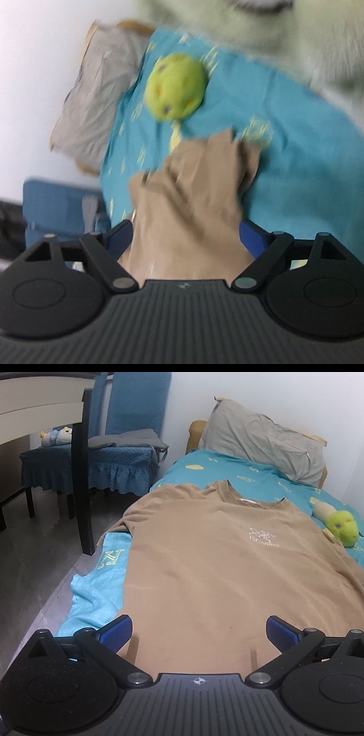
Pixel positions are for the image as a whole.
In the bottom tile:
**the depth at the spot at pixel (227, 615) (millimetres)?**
It's roughly 220 millimetres from the lens.

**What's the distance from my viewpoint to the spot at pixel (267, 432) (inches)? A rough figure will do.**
The camera is 34 inches from the spot at pixel (267, 432).

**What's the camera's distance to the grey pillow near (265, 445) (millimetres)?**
I'd estimate 878 millimetres.

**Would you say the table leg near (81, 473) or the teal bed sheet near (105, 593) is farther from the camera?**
Probably the table leg.

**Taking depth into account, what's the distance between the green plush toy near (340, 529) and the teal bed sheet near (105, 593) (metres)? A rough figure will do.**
About 0.62 metres.

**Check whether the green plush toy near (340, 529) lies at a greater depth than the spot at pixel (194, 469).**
No.

